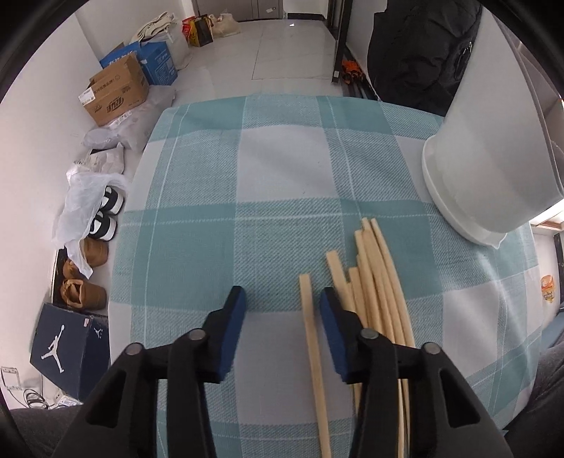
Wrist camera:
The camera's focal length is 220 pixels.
(1) Report the depth value at the point at (340, 253).
a. 717 millimetres
b. 232 millimetres
c. 132 millimetres
d. 408 millimetres
Solution: c.
(2) Distance, the point at (304, 224) to the teal-and-white checked cloth located at (282, 158)?
a. 55 millimetres
b. 39 millimetres
c. 111 millimetres
d. 78 millimetres
Solution: a.
(3) Less than 200 millimetres from the camera: is that where the teal-and-white checked cloth located at (282, 158) is?
a. Yes
b. No
Solution: a.
(4) Quick one: how much further out is the point at (183, 329) than the point at (363, 332)?
a. 40 millimetres
b. 62 millimetres
Solution: a.
(5) Which is at a greater distance from the camera, the point at (426, 322) or the point at (325, 122)?
a. the point at (426, 322)
b. the point at (325, 122)
Solution: b.
